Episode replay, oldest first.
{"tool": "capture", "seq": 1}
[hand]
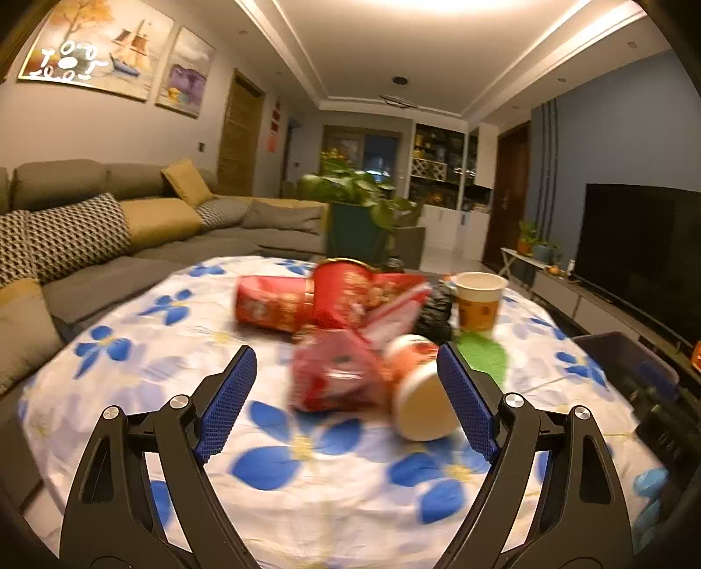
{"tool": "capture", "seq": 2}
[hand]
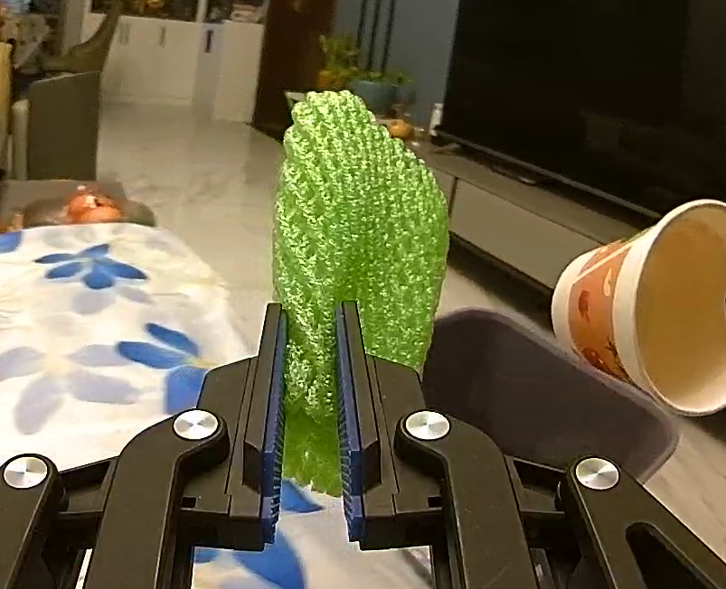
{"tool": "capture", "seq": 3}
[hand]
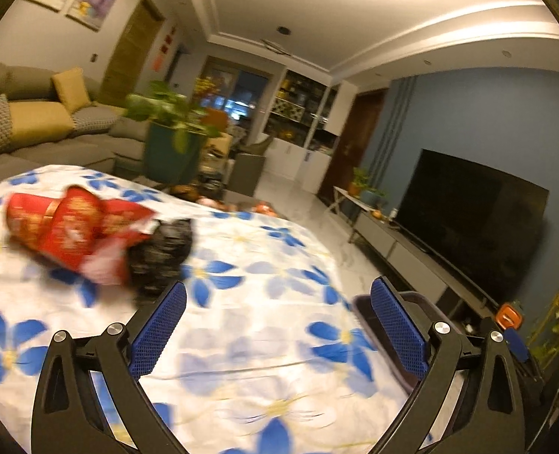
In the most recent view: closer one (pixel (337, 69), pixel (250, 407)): Pixel (250, 407).
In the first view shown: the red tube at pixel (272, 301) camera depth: 0.265 meters.
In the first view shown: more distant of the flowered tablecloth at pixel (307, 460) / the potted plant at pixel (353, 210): The potted plant.
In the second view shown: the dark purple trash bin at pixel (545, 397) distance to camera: 0.459 meters.
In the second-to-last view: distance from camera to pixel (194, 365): 0.331 meters.
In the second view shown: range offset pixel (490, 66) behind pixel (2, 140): 0.447 meters.
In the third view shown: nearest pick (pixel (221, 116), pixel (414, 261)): Pixel (414, 261).
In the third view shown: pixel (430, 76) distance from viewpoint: 1.948 meters.
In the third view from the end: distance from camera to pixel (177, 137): 1.634 meters.
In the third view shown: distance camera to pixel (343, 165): 3.836 meters.
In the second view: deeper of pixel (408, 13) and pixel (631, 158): Pixel (408, 13).
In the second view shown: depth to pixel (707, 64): 1.263 meters.
